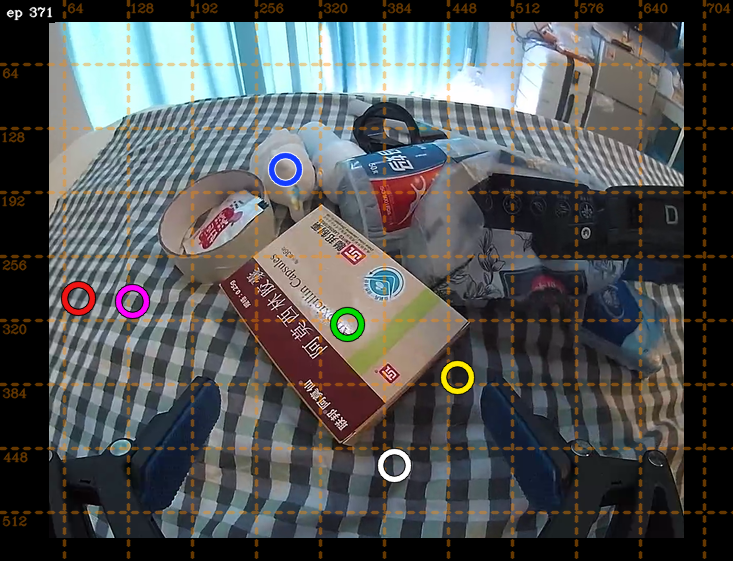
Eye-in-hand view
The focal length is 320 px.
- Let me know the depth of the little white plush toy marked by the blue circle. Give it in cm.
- 19.2 cm
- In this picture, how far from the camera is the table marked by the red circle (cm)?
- 17.4 cm
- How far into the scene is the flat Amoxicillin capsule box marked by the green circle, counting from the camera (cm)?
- 12.6 cm
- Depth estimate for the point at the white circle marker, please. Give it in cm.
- 12.0 cm
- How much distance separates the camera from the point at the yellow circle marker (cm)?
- 14.3 cm
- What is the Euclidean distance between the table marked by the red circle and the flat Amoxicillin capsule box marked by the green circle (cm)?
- 22.2 cm
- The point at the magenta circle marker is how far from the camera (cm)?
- 17.2 cm
